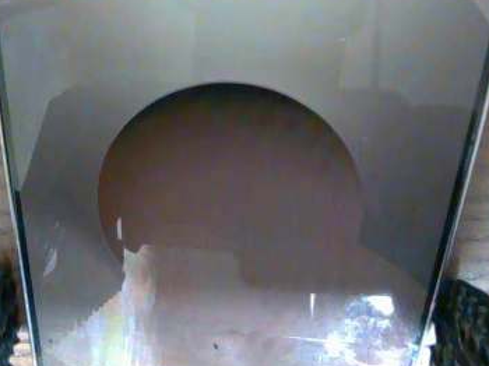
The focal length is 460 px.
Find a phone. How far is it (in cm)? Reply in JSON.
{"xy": [247, 37], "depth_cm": 6.9}
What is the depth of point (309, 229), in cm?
8.1
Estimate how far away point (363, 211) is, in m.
0.08
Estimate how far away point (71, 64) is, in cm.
7.1
